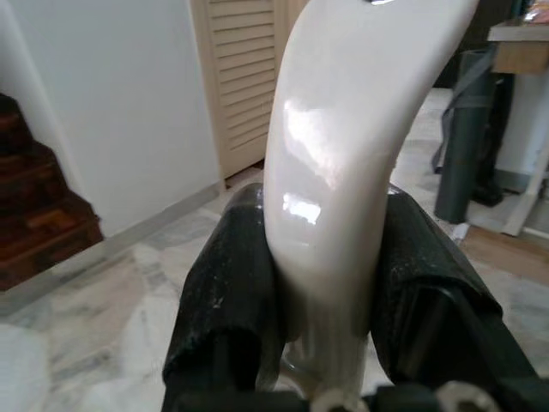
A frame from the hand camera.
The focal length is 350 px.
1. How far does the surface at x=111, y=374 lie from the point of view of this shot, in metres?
roughly 0.880m
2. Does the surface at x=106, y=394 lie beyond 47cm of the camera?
yes
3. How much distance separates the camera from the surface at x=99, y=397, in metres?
roughly 0.839m
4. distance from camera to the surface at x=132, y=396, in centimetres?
roughly 83.4cm
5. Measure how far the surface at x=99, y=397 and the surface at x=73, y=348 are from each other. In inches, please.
roughly 7.1in
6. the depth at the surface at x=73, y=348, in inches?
roughly 37.2in
